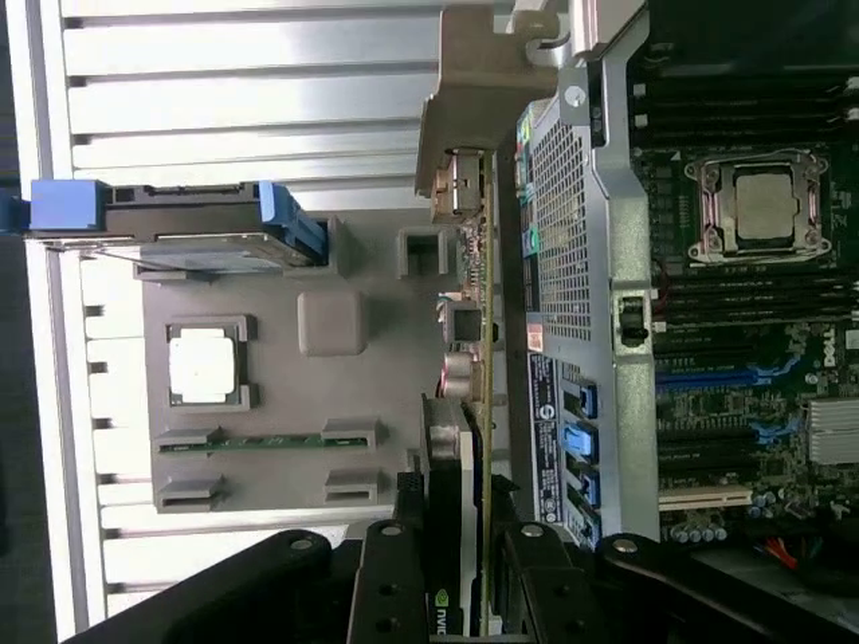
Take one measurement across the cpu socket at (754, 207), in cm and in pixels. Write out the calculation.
True size ≈ 8.3 cm
Edge pixels: (701, 209), (819, 205)
Apparent size = sqrt((819 - 701)^2 + (209 - 205)^2) = 118 px
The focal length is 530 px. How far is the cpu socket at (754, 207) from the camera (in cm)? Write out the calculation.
Distance = focal length * true size / apparent size = 530 * 8.3 / 118 = 37.3 cm
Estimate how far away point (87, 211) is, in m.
0.211
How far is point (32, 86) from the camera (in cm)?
36.1
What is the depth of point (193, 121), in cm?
37.0
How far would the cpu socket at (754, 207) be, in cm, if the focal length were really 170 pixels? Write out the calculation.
Distance = focal length * true size / apparent size = 170 * 8.3 / 118 = 12.0 cm
